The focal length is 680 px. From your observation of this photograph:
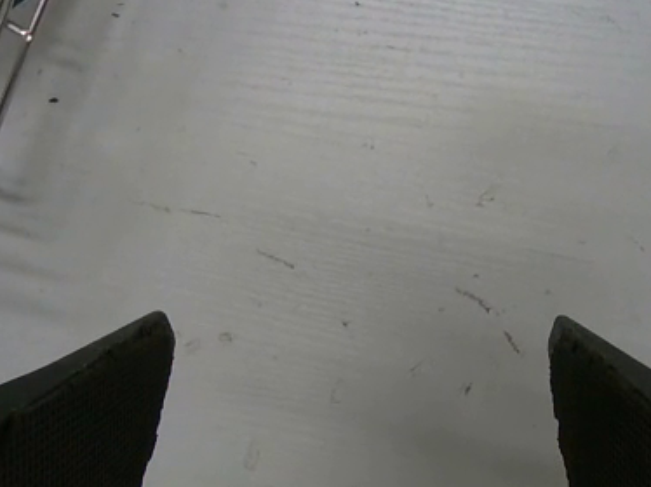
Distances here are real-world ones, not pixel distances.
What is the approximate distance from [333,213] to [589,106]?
0.339 feet

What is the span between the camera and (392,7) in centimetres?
25.1

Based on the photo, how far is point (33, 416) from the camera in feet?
0.313

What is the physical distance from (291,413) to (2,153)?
16.2 centimetres

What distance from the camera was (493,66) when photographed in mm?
245

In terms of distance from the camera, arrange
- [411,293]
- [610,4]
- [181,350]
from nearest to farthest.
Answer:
1. [610,4]
2. [411,293]
3. [181,350]

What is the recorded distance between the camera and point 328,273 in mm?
272

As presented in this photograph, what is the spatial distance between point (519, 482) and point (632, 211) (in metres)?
0.117

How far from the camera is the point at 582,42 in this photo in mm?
237

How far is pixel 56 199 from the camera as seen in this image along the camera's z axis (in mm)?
295

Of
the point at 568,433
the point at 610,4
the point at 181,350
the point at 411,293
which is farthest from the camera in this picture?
the point at 181,350

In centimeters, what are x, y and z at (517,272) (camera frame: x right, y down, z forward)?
(7.3, 1.1, 25.5)

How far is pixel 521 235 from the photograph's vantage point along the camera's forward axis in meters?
0.252

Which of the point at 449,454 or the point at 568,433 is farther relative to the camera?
the point at 449,454

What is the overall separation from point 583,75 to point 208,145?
0.145m

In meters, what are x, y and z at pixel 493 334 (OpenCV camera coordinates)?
(0.066, 0.036, 0.260)

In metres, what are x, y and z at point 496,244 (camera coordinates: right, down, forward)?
(0.065, 0.000, 0.255)

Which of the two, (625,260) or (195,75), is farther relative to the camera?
(195,75)

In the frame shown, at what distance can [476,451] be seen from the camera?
0.269m

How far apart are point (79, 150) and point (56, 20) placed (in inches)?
2.04

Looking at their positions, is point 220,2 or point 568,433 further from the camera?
point 220,2

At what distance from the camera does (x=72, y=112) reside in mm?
287

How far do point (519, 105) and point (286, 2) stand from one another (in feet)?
0.313
